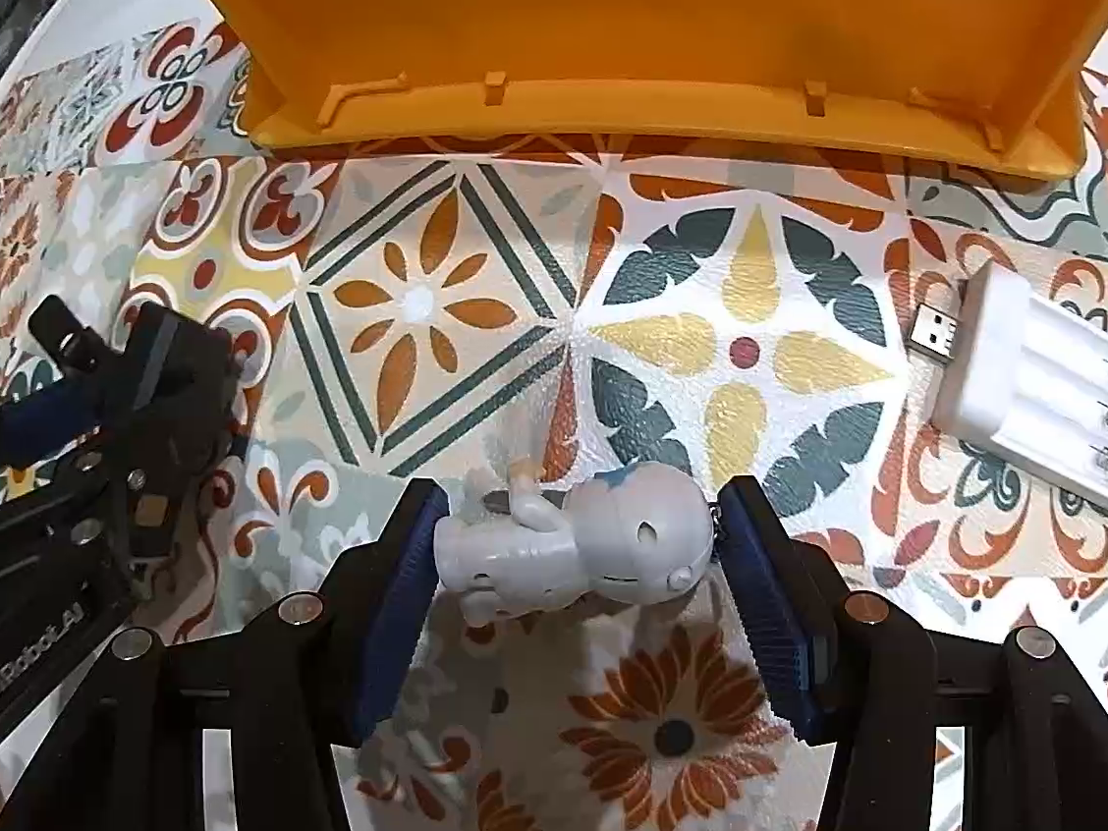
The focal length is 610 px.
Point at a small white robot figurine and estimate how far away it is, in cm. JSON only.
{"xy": [630, 532], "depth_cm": 9.7}
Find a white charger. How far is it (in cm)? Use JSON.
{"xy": [1039, 387], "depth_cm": 12.9}
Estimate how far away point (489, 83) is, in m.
0.17
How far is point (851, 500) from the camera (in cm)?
13.7
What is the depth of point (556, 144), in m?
0.18
